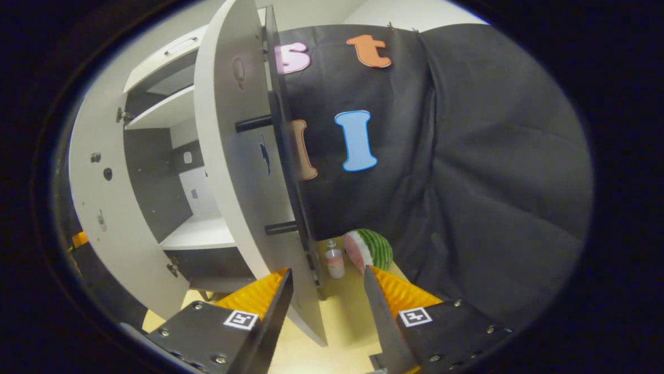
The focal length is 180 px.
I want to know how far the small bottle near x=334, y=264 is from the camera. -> 48.3 centimeters
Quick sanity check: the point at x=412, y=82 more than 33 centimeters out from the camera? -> yes
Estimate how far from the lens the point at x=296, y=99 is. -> 58.0 centimeters
